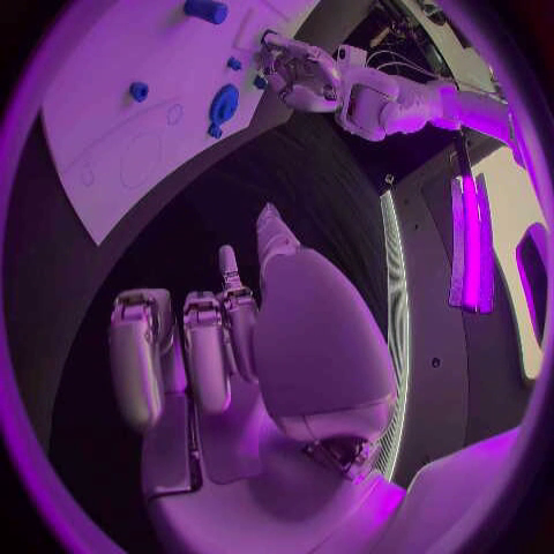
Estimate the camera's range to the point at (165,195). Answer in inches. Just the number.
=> 9.3
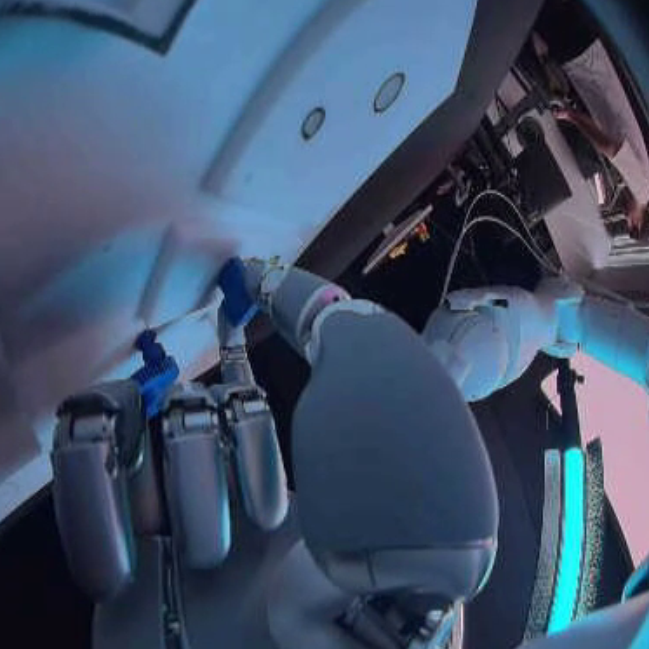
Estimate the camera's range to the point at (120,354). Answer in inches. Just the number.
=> 3.9
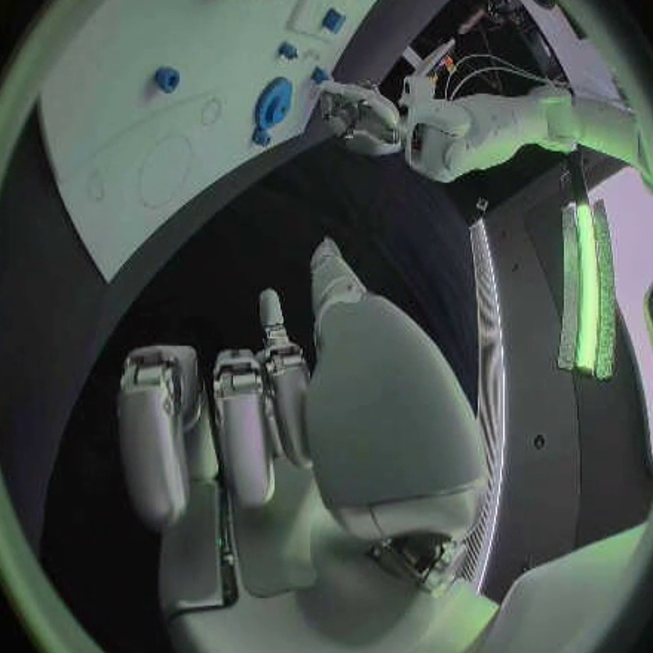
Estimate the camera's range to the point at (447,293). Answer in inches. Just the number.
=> 49.1
